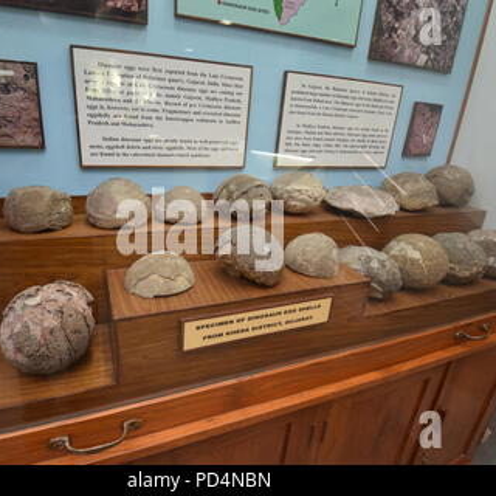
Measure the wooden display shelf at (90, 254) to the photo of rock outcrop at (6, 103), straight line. 359 millimeters
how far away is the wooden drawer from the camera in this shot 716 millimeters
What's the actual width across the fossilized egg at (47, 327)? 153 millimeters
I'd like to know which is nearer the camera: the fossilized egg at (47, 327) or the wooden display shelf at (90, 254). The fossilized egg
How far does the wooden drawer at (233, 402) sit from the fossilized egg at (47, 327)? 381 millimeters
